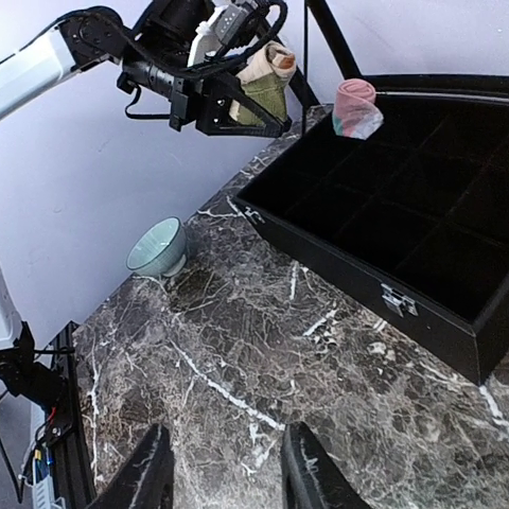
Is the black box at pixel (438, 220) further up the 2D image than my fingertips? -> Yes.
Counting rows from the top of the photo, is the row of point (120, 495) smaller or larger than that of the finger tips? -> The row number is larger for point (120, 495).
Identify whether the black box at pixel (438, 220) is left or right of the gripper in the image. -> Looks like right.
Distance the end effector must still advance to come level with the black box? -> Roughly 19.0 cm.
